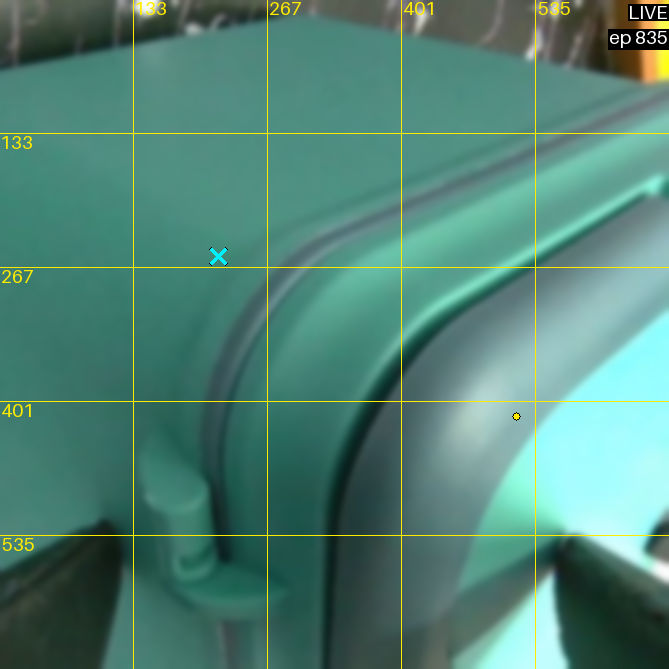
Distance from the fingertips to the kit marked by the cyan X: 2.5 inches.
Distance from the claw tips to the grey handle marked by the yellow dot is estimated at 2.4 inches.
